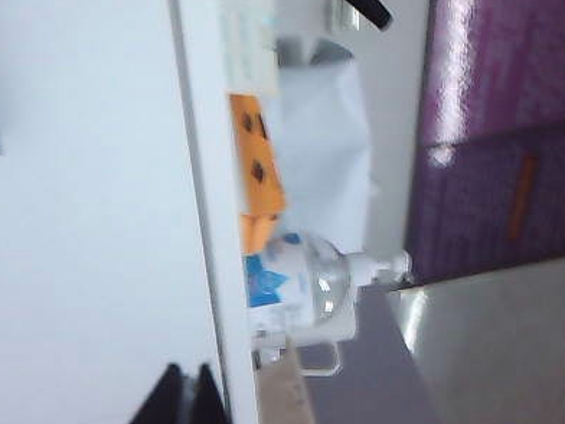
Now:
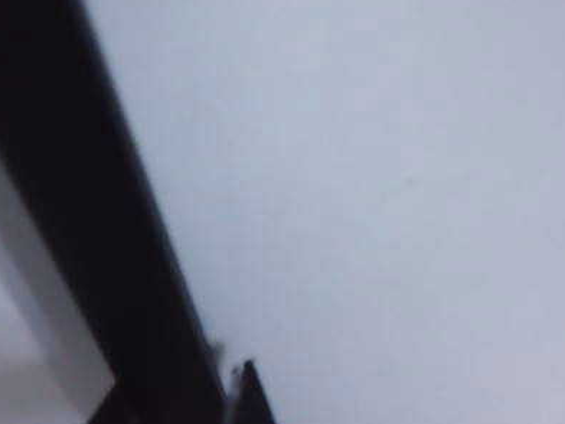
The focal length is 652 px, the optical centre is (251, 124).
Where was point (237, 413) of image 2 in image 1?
on the gripper
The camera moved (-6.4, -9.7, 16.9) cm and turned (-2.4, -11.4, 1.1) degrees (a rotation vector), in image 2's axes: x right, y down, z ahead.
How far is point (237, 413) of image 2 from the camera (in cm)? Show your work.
In image 1: it moves with the camera, so can't triangulate
Depth ≈ 8.8 cm
